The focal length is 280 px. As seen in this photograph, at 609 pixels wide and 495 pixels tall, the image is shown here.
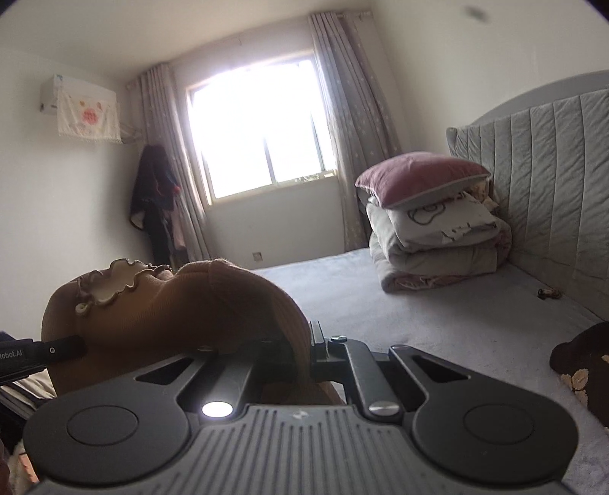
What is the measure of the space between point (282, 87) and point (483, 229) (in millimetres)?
2362

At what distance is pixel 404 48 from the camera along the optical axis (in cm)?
167.9

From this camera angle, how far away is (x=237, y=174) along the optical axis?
2.704 metres

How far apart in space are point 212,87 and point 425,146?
6.949 ft

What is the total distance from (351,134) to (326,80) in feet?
1.854

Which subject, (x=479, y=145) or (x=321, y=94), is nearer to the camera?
(x=479, y=145)

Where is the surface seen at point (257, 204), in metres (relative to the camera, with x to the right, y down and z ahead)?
(-0.415, -0.506, 2.662)

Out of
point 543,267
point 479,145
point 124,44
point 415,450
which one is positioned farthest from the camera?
point 124,44

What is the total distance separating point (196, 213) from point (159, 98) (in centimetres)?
128.4

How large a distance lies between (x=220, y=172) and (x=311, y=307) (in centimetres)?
213.7

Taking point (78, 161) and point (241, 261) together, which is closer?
point (78, 161)

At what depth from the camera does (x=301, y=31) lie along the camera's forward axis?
6.979 ft

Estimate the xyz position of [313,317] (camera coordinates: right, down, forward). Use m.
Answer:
(0.042, 0.207, 0.958)

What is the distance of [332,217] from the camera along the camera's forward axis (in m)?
2.635

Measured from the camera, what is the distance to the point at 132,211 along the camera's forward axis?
2.273m

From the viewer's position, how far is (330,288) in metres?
1.175

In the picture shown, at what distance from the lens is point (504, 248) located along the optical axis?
2.846 ft

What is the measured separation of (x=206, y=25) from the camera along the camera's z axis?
180.8 centimetres

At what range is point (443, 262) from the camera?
0.901 metres

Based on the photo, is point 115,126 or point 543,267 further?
point 115,126

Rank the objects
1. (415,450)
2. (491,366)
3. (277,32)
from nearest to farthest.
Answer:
(415,450) < (491,366) < (277,32)

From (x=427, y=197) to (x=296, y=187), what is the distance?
1882 millimetres

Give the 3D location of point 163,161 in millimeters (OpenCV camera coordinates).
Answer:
(-1302, -906, 2342)
